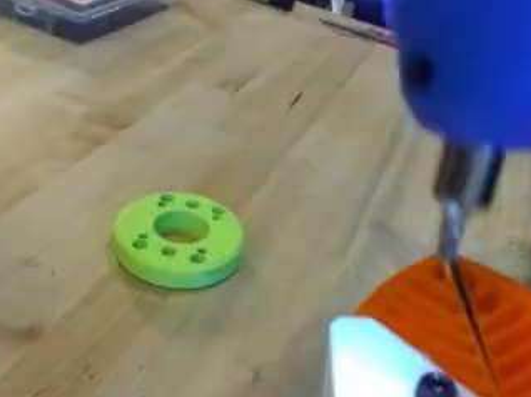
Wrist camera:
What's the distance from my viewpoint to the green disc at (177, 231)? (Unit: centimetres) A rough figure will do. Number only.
43
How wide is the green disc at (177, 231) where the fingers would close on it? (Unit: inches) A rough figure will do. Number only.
3
